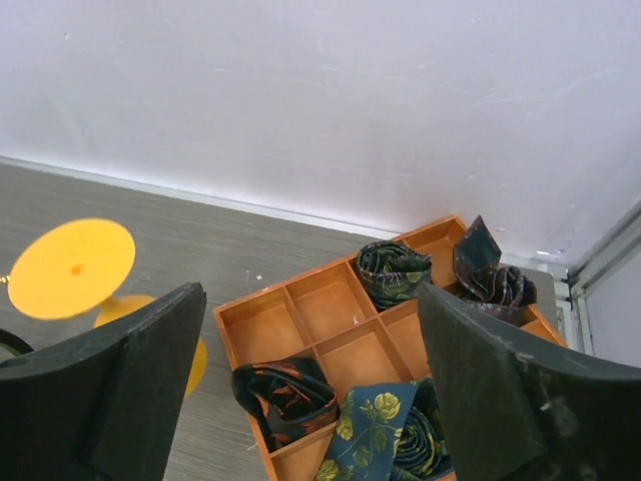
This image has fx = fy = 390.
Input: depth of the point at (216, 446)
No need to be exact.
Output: That's 42cm.
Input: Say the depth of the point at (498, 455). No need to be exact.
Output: Estimated at 9cm.
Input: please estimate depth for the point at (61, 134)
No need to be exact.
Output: Its depth is about 62cm.
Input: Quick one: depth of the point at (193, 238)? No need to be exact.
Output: Its depth is about 58cm.
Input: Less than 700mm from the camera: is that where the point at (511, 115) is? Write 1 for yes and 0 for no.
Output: 1
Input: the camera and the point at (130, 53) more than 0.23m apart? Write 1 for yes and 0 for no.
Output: 1
